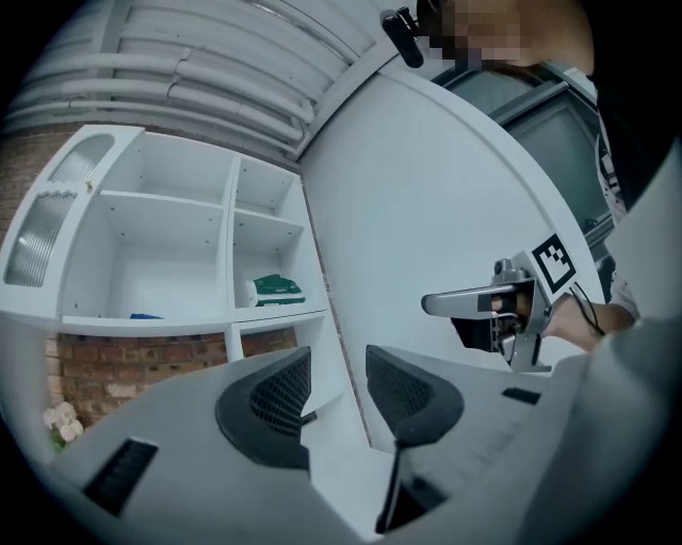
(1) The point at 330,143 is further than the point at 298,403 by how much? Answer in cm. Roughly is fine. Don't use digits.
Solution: ninety-six centimetres
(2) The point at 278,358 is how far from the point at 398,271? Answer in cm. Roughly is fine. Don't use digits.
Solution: sixty-six centimetres
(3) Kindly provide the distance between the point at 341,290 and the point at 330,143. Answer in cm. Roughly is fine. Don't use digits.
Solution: one hundred eleven centimetres
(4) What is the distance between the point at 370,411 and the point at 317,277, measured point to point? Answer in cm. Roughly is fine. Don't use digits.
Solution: eighty-three centimetres
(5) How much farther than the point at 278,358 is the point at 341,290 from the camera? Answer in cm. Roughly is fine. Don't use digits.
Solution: eighty-three centimetres
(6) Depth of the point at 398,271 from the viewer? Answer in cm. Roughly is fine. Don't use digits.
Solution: sixty-eight centimetres
